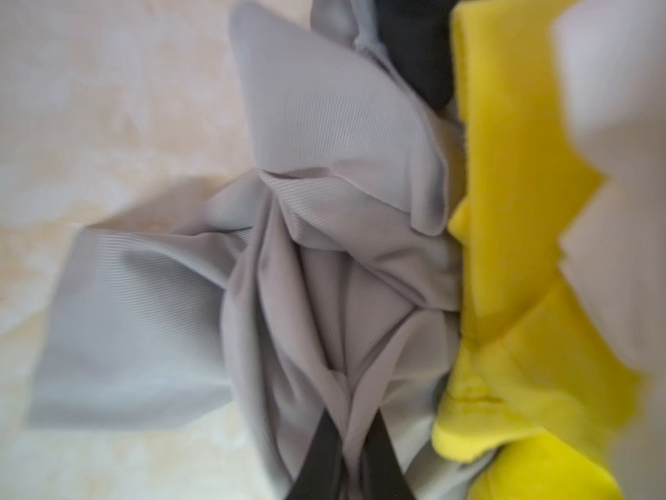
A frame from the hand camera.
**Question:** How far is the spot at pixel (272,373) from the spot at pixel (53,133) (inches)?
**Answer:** 6.7

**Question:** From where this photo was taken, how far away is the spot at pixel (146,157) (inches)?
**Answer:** 6.3

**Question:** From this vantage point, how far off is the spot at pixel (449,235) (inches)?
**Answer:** 3.9

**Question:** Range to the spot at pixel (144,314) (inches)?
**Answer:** 4.7

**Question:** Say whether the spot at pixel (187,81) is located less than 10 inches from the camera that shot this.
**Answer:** yep

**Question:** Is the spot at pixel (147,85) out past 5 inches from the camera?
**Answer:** yep

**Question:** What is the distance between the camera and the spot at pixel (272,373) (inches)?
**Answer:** 4.3

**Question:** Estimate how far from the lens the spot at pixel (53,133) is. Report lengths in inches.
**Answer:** 6.3

